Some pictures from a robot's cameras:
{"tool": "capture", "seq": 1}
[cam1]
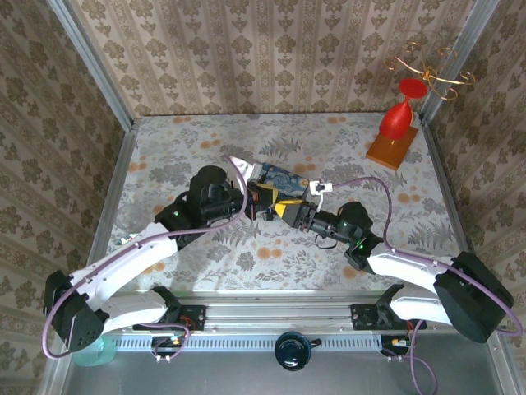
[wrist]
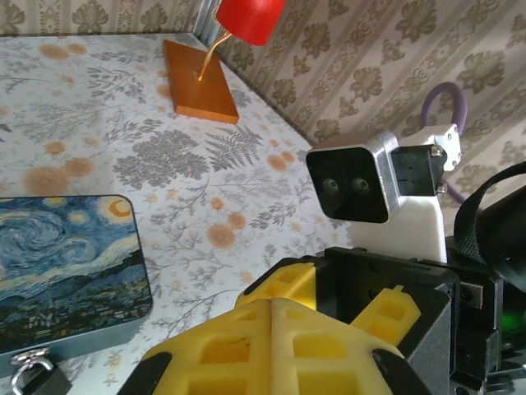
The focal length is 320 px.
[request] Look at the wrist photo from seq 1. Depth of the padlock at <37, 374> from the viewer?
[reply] 24.8 centimetres
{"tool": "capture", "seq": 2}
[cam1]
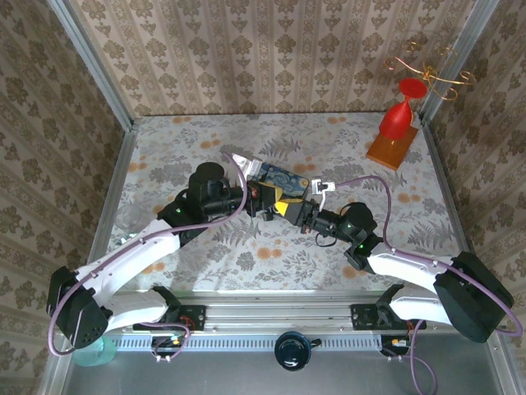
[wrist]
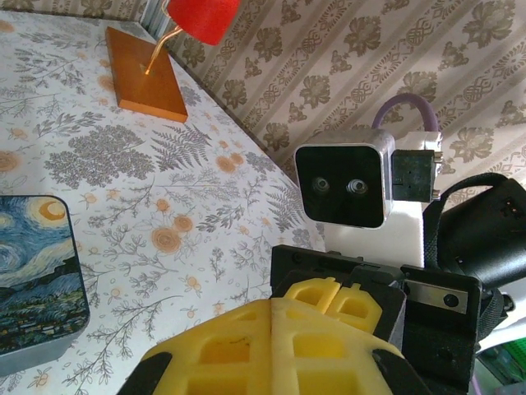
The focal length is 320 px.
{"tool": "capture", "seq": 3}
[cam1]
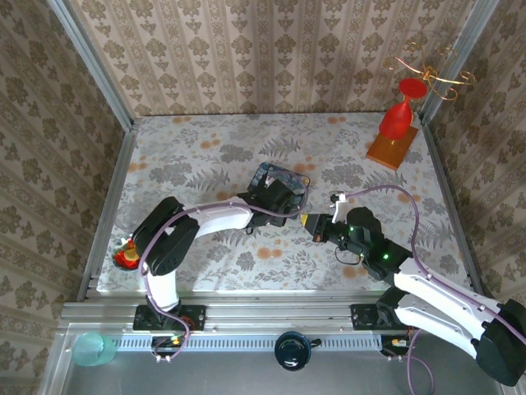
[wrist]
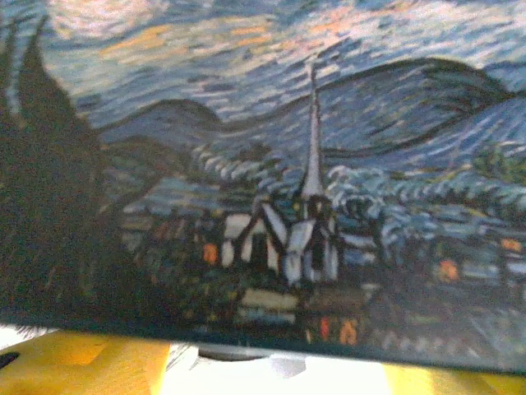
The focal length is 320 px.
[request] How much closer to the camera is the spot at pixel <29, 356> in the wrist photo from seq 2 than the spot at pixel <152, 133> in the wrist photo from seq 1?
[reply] 26.8 centimetres
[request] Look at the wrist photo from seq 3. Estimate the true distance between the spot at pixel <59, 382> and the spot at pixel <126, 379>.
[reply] 1.2 centimetres
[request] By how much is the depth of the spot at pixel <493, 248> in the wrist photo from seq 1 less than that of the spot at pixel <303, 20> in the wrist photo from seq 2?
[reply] 45.1 centimetres
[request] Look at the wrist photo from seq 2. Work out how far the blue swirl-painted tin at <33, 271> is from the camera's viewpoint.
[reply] 24.5 centimetres
